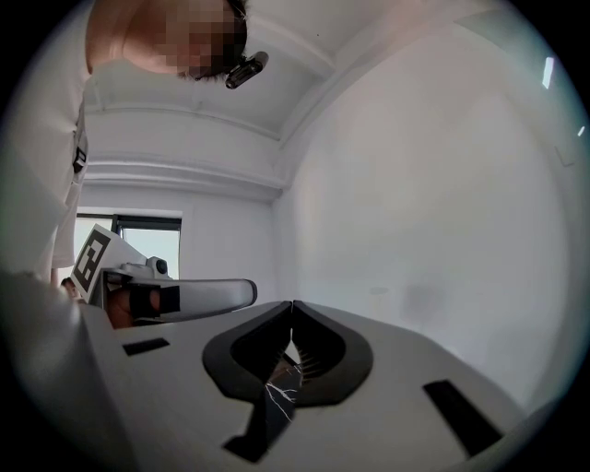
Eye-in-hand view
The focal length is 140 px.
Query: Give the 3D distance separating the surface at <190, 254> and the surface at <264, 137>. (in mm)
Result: 2089 millimetres
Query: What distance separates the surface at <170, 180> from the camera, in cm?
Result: 105.3 centimetres
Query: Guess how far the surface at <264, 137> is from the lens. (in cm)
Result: 204.7 centimetres
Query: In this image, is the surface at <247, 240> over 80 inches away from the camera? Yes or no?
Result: no
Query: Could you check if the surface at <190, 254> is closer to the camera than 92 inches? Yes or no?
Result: yes
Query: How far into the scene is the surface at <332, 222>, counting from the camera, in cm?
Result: 101.6 centimetres
